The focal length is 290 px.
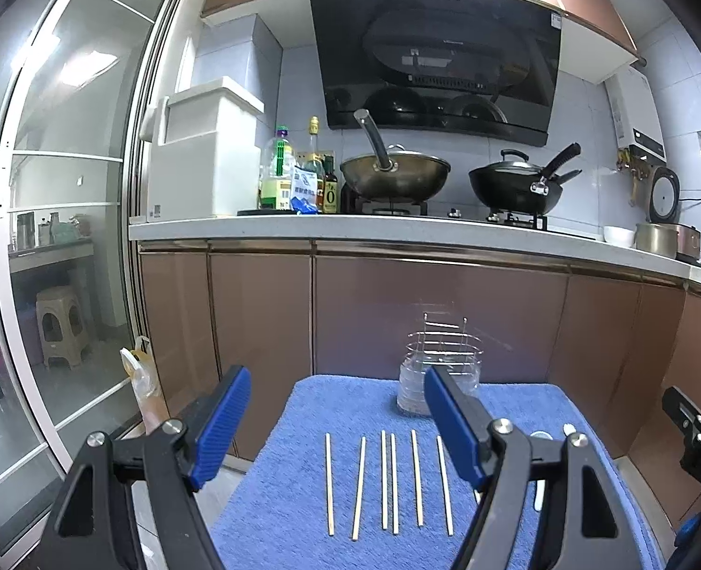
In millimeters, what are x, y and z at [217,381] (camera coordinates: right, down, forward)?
(-361, 263, 699)

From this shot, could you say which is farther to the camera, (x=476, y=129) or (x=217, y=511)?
(x=476, y=129)

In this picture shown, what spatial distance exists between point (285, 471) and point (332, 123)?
112.1 cm

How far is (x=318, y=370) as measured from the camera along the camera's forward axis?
0.642 meters

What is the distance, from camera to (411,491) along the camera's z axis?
30.9 centimetres

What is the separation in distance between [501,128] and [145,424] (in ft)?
5.769

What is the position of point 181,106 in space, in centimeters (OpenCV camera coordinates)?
(-44.8, -48.7, 57.2)

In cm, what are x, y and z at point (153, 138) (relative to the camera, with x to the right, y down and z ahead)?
(-53.9, -40.9, 58.7)

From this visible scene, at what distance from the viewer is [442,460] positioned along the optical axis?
1.191 feet

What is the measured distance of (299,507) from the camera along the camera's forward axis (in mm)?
280

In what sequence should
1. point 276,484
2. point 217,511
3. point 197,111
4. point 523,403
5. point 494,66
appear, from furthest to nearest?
point 494,66
point 217,511
point 197,111
point 523,403
point 276,484

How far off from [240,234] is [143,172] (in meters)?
0.614

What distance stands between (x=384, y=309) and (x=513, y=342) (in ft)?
0.992

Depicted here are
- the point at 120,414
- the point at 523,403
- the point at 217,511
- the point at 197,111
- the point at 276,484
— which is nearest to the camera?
the point at 276,484

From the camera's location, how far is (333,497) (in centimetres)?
30.2

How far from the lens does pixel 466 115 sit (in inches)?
35.62

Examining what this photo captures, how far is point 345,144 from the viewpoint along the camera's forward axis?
106.8 centimetres

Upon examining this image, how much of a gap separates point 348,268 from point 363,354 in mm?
189

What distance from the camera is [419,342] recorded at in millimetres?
584

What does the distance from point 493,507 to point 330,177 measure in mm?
1077

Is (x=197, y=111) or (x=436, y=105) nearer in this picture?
(x=197, y=111)

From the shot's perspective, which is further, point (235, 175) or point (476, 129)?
point (476, 129)

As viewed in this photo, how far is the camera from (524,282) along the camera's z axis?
0.531m
